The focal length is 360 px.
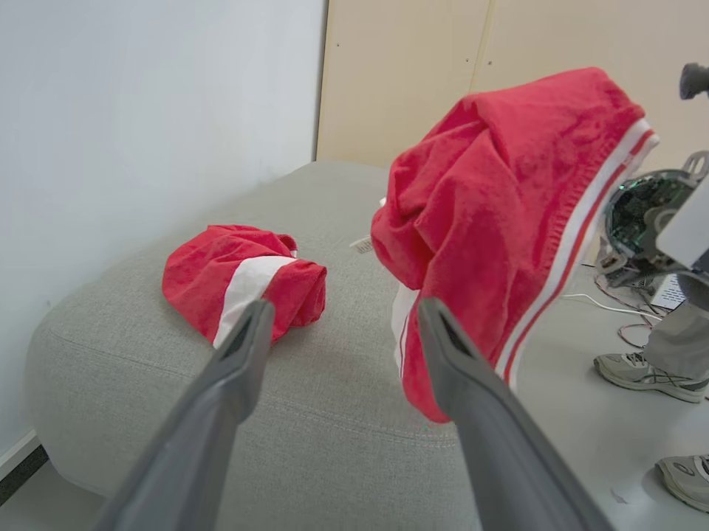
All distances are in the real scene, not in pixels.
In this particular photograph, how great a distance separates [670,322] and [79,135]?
1278mm

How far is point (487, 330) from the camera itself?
0.184 metres

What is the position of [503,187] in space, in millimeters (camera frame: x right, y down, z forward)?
(71, -38, 178)

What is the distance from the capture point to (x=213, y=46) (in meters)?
0.776

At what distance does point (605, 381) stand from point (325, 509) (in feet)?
3.095

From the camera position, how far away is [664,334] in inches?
34.79

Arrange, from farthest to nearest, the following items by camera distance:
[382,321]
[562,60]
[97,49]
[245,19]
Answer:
1. [562,60]
2. [245,19]
3. [97,49]
4. [382,321]

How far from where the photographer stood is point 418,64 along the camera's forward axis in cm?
138.9

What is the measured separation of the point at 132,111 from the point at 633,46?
164.3cm

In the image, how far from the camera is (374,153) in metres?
1.541

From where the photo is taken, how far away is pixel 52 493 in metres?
0.498

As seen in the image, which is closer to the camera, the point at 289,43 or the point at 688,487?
the point at 688,487

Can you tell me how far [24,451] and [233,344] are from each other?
0.680 m

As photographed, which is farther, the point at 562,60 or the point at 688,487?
the point at 562,60

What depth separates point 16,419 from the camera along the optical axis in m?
0.486

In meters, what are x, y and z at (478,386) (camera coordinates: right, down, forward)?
(0.026, 0.026, 0.076)

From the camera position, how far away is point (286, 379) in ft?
1.162

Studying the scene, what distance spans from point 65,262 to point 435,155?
59.3 centimetres

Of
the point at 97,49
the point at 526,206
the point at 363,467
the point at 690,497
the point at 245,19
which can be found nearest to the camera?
the point at 526,206

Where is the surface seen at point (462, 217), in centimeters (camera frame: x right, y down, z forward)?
(5.2, -2.3, 17.9)

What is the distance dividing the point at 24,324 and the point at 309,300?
453mm

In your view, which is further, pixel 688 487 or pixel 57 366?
pixel 688 487

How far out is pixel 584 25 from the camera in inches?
51.70
